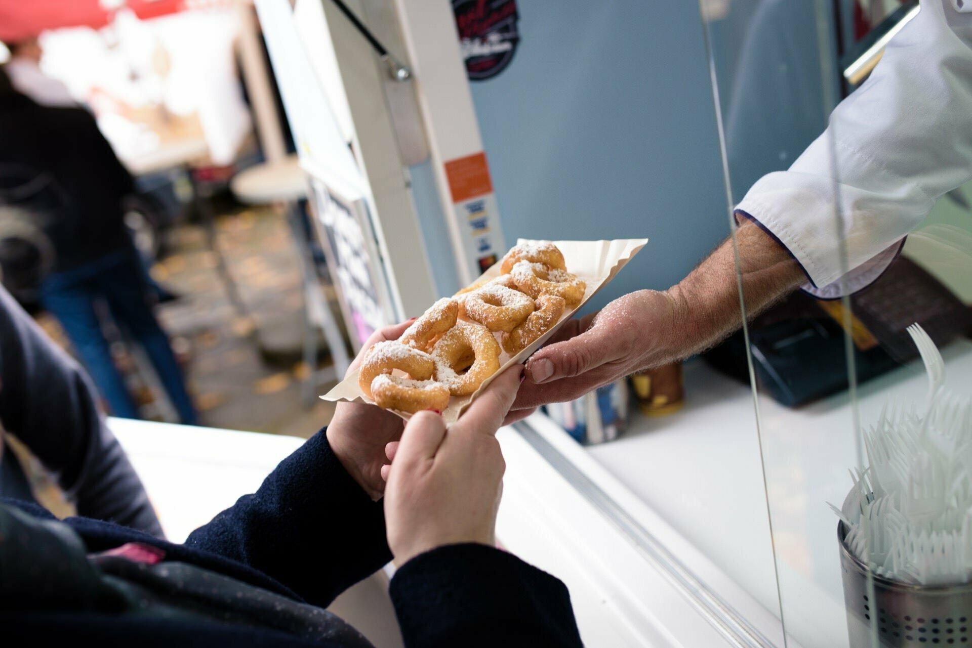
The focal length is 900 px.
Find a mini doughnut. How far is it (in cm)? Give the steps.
Pixel: (409, 393)
Opposite edges: (371, 389), (448, 398)
Size in the image = √((448 - 371)² + (398 - 389)²) = 78 px
True size ≈ 5.2 cm
Distance = focal length × true size / size in the image = 900 × 5.2 / 78 = 60.0 cm
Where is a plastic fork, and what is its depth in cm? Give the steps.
Pixel: (929, 363)
Opposite edges: (921, 325), (927, 417)
Size in the image = √((927 - 921)² + (417 - 325)²) = 92 px
True size ≈ 5.3 cm
Distance = focal length × true size / size in the image = 900 × 5.3 / 92 = 51.8 cm
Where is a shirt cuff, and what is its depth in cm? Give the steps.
Pixel: (806, 260)
Opposite edges: (736, 220), (876, 280)
Size in the image = √((876 - 736)² + (280 - 220)²) = 152 px
True size ≈ 10.2 cm
Distance = focal length × true size / size in the image = 900 × 10.2 / 152 = 60.4 cm
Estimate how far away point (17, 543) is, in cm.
40.9
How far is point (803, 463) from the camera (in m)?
0.530
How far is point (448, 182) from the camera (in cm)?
91.8
